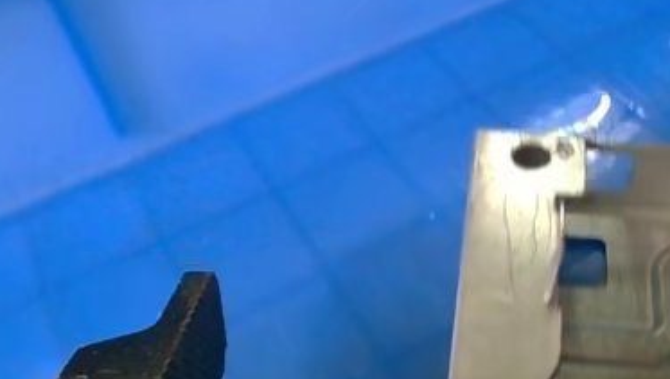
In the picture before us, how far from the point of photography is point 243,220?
287mm

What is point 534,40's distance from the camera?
13.03 inches

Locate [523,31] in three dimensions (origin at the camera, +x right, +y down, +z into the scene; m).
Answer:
(0.082, -0.068, 0.336)

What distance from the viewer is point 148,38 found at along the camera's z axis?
28.9cm

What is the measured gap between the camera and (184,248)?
0.928 ft

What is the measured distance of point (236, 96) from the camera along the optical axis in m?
0.323

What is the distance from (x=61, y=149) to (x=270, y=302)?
0.105 m

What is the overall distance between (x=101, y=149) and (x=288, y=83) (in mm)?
78

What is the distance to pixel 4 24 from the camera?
0.867 ft

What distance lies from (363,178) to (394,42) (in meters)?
0.078

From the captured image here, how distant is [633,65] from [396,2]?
0.329 ft

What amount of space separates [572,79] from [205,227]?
0.155 m

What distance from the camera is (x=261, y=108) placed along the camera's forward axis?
32.8cm

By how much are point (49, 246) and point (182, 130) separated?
0.222 ft

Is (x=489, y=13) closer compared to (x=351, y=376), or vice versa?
(x=351, y=376)

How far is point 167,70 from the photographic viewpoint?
0.989 ft

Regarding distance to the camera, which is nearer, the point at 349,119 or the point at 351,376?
the point at 351,376

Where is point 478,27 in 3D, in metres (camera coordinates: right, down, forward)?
(0.063, -0.070, 0.342)

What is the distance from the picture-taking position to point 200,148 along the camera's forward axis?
1.040ft

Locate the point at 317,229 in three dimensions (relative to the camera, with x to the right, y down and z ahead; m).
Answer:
(-0.006, 0.014, 0.279)
